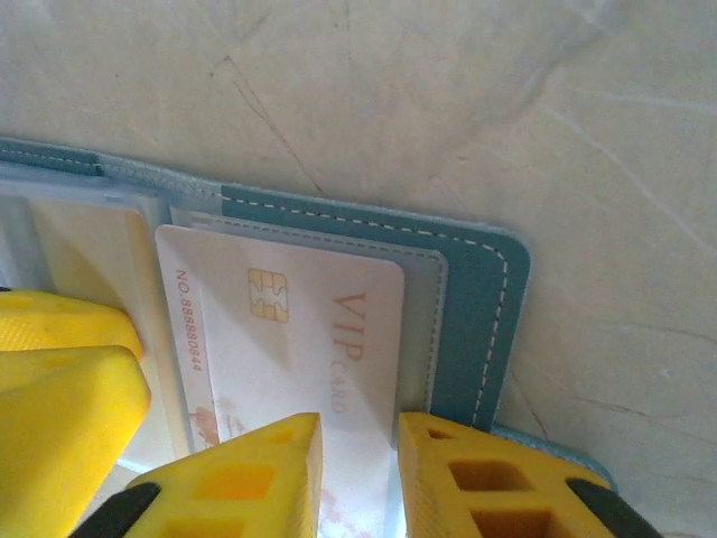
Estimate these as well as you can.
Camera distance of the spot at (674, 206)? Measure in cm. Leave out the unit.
6.1
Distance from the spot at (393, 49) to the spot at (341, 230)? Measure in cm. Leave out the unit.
3.1
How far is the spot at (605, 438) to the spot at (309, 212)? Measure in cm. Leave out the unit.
6.8
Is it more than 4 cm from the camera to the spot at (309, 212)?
Yes
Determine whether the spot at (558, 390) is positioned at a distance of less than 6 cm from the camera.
No
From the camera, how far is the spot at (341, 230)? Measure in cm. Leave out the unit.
8.1
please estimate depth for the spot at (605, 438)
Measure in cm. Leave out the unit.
7.9
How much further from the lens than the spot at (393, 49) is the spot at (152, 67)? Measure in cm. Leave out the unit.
2.2
